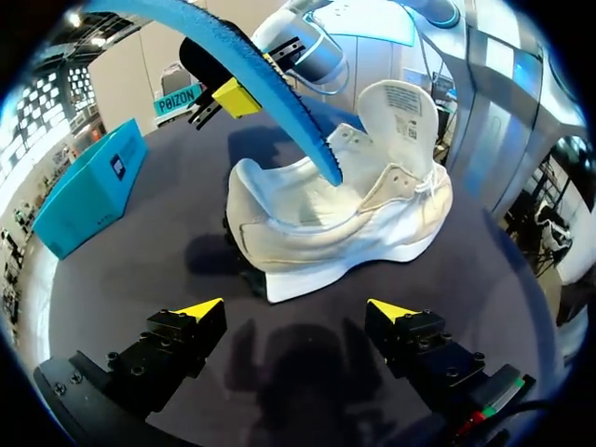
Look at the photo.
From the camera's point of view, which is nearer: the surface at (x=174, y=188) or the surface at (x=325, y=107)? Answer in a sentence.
Of the surface at (x=174, y=188) and the surface at (x=325, y=107), nearest the camera position is the surface at (x=174, y=188).

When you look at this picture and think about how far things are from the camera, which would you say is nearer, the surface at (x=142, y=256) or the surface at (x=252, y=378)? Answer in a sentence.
In this photo, of the surface at (x=142, y=256) and the surface at (x=252, y=378), the one closer to the camera is the surface at (x=252, y=378).

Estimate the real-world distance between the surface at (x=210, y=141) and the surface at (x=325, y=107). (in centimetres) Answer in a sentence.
The actual distance between the surface at (x=210, y=141) and the surface at (x=325, y=107) is close to 37.9 centimeters.

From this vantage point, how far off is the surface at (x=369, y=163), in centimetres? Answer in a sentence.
The depth of the surface at (x=369, y=163) is 18.5 centimeters.

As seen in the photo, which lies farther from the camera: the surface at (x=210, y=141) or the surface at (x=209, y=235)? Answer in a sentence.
In terms of distance to the camera, between the surface at (x=210, y=141) and the surface at (x=209, y=235) the larger belongs to the surface at (x=210, y=141).

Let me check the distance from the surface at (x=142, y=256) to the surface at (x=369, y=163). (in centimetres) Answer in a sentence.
Measured in 3D, the distance from the surface at (x=142, y=256) to the surface at (x=369, y=163) is 32.3 centimeters.

